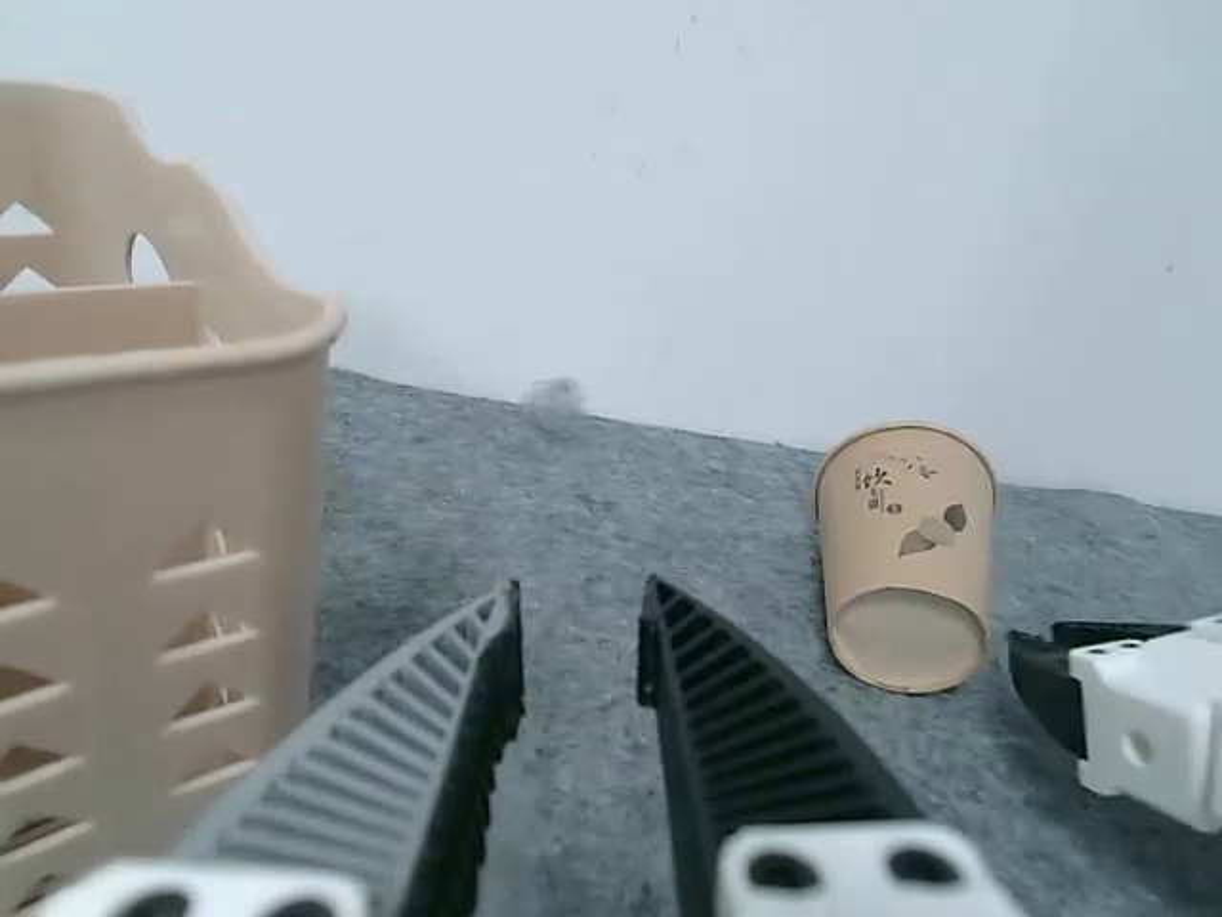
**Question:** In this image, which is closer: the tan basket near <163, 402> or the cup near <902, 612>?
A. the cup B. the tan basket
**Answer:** B. the tan basket

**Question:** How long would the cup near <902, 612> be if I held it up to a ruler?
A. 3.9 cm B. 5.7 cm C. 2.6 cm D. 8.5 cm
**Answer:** D. 8.5 cm

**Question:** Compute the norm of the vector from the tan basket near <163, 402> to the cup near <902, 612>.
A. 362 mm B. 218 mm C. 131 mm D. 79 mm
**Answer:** B. 218 mm

